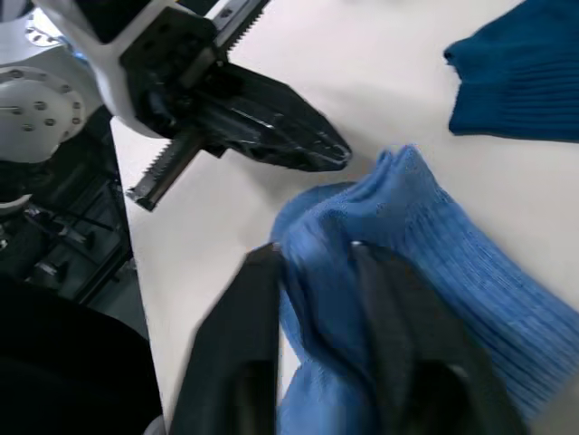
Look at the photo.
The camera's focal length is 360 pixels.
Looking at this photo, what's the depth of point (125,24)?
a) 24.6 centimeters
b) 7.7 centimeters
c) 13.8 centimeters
c
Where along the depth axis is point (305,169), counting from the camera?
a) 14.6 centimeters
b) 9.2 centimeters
a
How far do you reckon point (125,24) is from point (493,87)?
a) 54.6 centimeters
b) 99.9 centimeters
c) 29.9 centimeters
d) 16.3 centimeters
d
